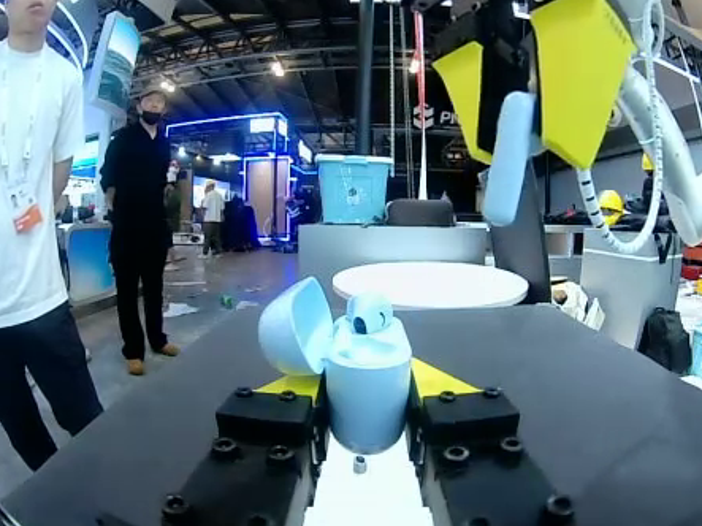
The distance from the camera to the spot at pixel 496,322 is 22.1 in.
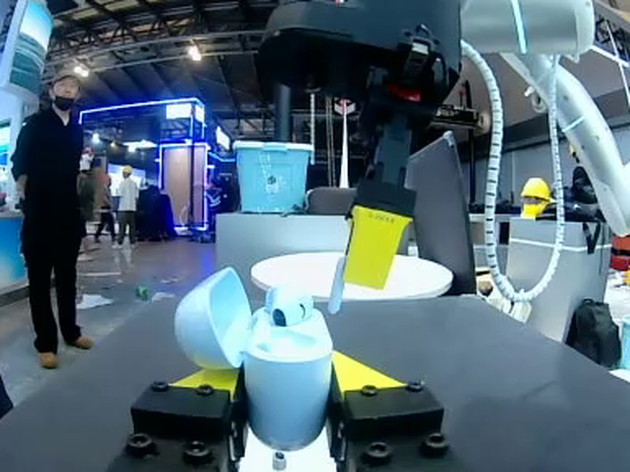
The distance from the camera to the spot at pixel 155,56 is 202.8 in.
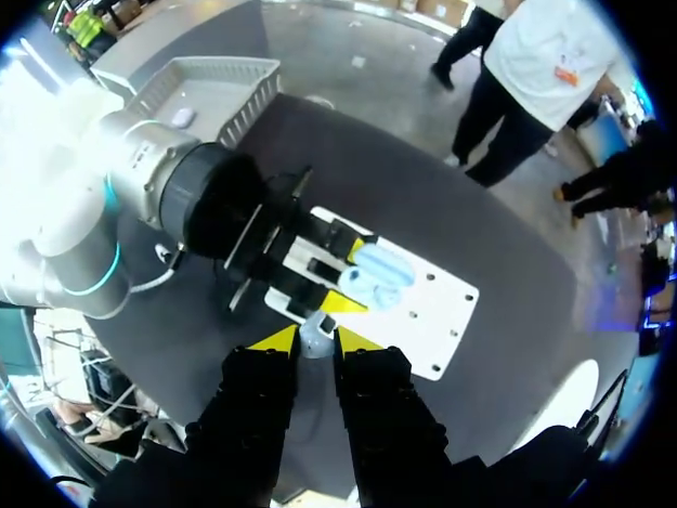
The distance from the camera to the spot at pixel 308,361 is 11.8 in.
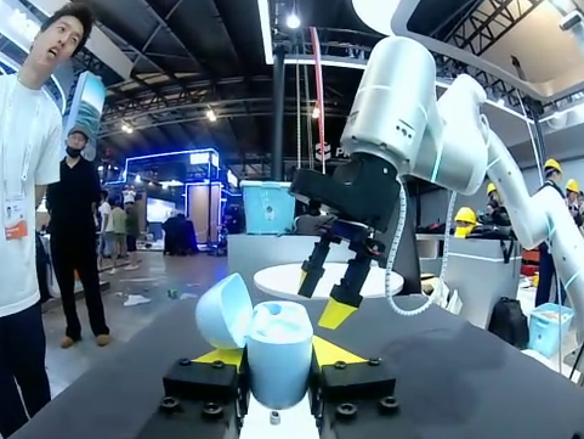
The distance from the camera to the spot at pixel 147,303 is 92.1 in.
